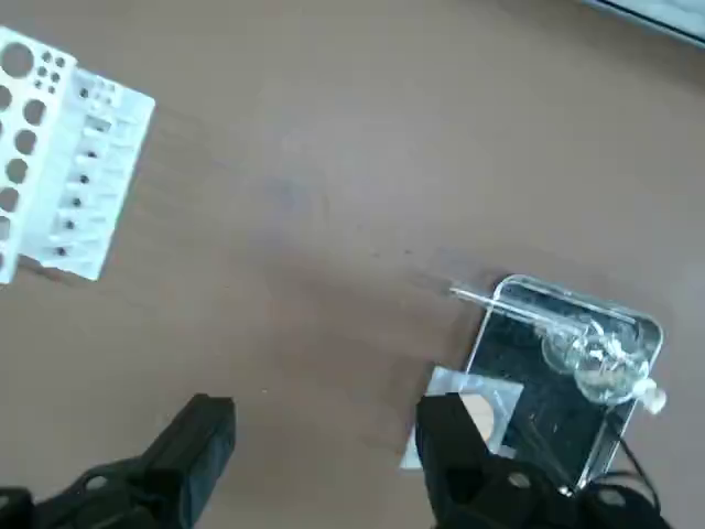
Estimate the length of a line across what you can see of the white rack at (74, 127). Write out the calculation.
Real size ≈ 22.7 cm
Edges: (77, 67), (77, 273)
Size in the image = 273 − 67 = 206 px
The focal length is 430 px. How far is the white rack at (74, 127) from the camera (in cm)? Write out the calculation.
Depth = focal length × real size ÷ size in the image = 430 × 22.7 ÷ 206 = 47.4 cm
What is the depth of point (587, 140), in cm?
47.3
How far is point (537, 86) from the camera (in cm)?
46.6
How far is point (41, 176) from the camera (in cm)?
39.3
